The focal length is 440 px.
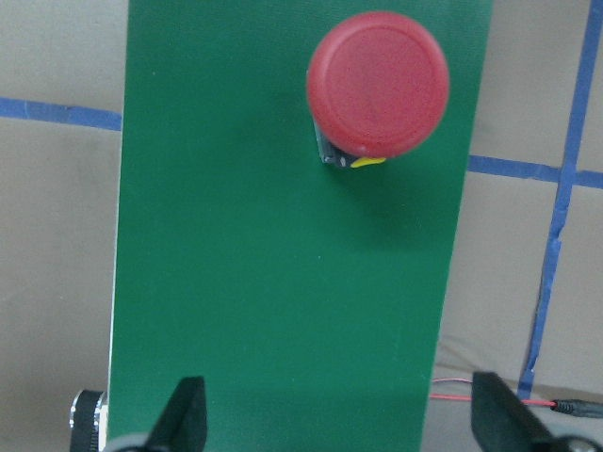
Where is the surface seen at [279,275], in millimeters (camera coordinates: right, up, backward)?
(-11, -22, -195)

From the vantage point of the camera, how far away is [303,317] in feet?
0.65

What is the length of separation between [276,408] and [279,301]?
0.05 metres

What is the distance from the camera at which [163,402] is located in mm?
199

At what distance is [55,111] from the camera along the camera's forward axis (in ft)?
0.80

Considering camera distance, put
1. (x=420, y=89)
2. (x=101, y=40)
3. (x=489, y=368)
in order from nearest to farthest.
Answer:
(x=420, y=89) < (x=101, y=40) < (x=489, y=368)

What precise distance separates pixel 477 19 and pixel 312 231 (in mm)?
113

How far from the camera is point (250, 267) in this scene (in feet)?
0.63

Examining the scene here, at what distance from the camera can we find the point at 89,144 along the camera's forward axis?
9.80 inches

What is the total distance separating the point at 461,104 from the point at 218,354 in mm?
154

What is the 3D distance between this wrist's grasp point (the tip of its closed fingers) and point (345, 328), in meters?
0.04

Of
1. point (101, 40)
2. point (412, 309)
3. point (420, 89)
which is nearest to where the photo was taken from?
point (420, 89)

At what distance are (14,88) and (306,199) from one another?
181mm

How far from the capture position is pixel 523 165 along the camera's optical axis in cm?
27.0

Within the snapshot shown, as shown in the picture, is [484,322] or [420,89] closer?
[420,89]

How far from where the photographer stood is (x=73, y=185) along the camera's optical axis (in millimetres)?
252

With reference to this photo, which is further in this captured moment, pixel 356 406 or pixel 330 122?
pixel 356 406

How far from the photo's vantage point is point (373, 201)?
19.2 centimetres

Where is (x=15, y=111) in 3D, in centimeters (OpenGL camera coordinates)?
(-16.1, 6.4, -24.3)

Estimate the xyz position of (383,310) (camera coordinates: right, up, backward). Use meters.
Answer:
(0.037, -0.038, -0.200)

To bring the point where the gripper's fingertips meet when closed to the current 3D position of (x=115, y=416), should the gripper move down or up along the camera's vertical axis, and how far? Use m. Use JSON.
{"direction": "down", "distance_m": 0.029}

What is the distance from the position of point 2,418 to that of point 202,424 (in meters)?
0.21

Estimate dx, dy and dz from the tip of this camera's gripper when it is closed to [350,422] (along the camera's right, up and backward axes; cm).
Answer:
(1.0, -3.5, -4.7)

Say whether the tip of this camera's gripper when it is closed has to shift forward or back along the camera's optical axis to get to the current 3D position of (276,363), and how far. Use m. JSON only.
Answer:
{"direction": "forward", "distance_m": 0.041}

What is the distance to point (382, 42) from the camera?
0.406 ft

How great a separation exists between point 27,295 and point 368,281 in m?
0.20

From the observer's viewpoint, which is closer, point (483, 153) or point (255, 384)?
point (255, 384)
